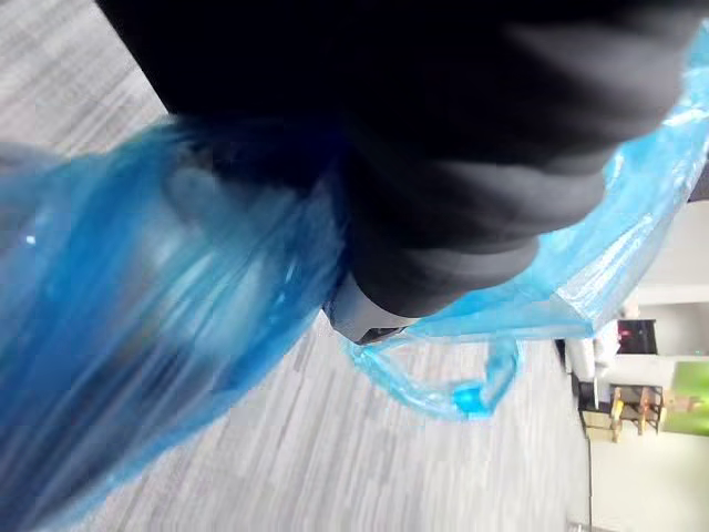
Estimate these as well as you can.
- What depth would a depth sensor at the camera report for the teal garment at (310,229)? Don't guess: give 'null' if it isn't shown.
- null
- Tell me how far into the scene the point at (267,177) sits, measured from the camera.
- 8.2 cm
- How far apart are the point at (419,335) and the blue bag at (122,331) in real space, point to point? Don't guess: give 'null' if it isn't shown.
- 8.3 cm
